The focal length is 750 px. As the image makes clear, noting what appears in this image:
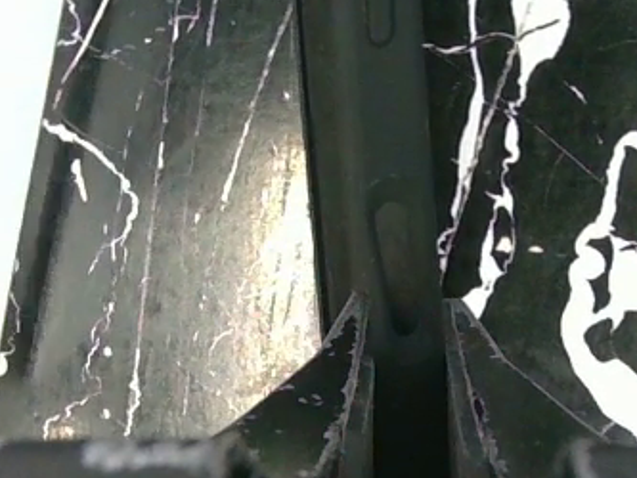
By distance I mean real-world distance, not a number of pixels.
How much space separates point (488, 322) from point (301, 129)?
0.065 metres

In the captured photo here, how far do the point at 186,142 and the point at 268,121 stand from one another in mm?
23

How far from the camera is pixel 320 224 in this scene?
0.609 ft

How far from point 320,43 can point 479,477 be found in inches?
4.96

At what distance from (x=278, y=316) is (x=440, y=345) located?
0.082 metres

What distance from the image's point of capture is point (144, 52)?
0.639ft

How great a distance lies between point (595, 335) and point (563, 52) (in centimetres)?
6.5

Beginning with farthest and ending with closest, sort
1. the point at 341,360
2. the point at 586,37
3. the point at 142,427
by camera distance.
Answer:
the point at 142,427 → the point at 586,37 → the point at 341,360

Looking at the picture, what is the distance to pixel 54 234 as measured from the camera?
210mm

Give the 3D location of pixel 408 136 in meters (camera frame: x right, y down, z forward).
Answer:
(0.014, -0.016, 0.117)

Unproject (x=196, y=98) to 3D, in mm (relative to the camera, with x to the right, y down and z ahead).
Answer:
(-30, -35, 192)

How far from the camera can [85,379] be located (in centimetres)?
21.2

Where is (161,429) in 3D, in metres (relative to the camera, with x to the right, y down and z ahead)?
(-0.041, 0.050, 0.206)

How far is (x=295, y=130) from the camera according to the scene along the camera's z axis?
0.184m

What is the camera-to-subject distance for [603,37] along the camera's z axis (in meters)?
0.158

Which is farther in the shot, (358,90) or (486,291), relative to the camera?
(486,291)

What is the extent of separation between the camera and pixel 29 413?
219 mm

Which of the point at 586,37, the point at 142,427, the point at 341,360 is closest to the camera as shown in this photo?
the point at 341,360

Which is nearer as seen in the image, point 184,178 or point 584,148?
point 584,148

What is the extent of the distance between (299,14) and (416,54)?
2.63 inches

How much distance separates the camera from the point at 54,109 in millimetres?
205

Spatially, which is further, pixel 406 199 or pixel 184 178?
pixel 184 178

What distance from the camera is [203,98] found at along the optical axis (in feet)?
0.627
